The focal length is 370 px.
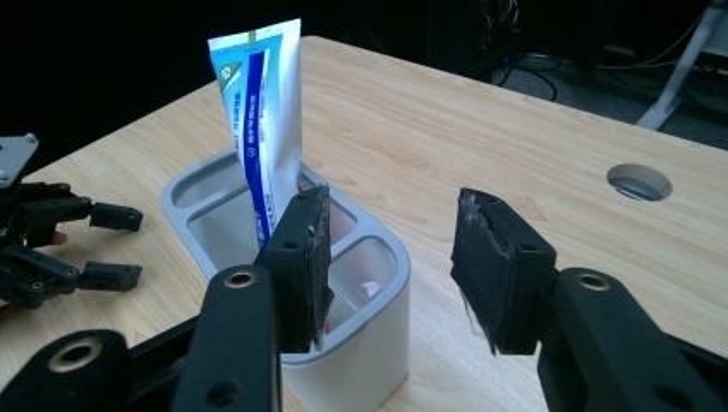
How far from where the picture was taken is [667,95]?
129.1cm

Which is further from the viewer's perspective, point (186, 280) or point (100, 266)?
point (186, 280)

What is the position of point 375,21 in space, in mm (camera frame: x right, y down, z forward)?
(44, -680, 1373)

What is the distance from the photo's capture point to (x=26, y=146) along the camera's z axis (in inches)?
10.40

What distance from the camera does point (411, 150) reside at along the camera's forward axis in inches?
15.61

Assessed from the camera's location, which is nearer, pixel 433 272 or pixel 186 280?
pixel 433 272

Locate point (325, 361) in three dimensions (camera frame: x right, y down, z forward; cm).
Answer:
(-1.5, 6.0, 14.3)

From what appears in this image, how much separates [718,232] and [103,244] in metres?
0.523

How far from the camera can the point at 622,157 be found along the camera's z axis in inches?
13.95

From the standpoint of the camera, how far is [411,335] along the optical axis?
257 millimetres

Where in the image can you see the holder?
(378, 284)

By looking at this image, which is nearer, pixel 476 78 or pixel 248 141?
pixel 248 141

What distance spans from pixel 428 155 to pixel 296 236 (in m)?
0.325

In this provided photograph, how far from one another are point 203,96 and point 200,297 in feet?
1.098

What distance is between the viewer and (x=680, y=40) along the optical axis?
4.855ft

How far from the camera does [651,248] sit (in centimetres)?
28.3

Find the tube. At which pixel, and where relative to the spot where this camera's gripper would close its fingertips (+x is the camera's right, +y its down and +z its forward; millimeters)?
[261,129], offset (-56, -42, 62)

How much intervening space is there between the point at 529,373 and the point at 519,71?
174.8 cm

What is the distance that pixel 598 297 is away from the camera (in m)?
0.064
